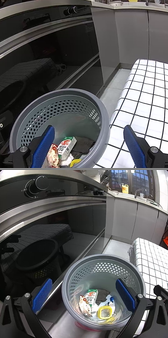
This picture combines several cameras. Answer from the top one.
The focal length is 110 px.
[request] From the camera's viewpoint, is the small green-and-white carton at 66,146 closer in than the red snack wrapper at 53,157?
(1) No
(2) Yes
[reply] 1
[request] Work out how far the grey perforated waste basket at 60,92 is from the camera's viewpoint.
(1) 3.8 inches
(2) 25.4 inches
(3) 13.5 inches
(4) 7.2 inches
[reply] 3
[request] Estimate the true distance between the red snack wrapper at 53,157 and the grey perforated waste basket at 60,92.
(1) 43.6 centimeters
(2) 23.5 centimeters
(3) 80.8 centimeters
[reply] 2
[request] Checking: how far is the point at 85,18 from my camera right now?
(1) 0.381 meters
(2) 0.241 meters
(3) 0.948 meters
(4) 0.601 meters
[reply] 4
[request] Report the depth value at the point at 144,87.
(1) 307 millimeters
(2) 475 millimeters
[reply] 1
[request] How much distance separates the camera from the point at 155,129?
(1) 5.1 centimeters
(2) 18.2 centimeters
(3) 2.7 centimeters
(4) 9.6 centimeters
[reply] 2
